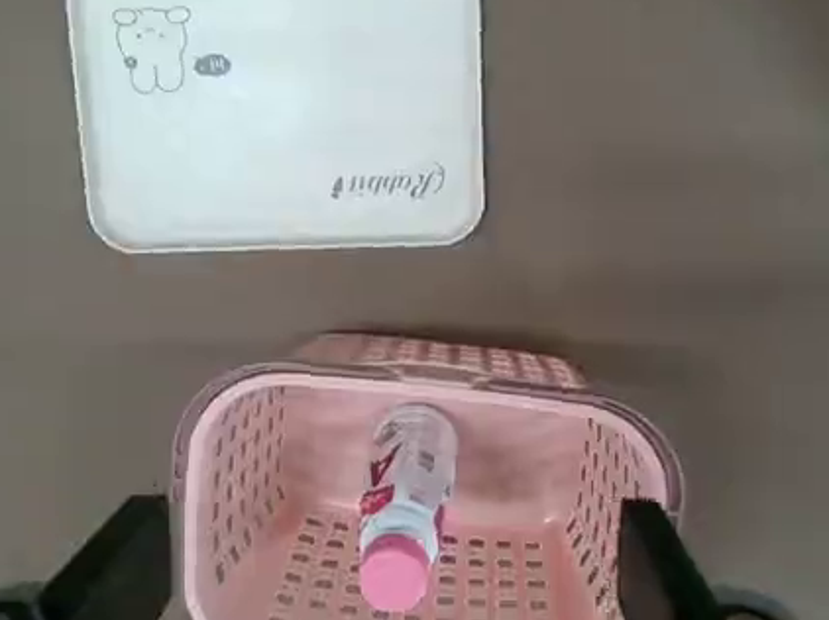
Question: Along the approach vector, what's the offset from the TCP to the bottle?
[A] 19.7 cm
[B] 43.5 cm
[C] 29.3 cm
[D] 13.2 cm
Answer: [C]

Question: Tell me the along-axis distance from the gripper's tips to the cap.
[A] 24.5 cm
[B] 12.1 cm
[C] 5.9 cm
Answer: [A]

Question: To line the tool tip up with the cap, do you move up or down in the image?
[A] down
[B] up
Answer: [A]

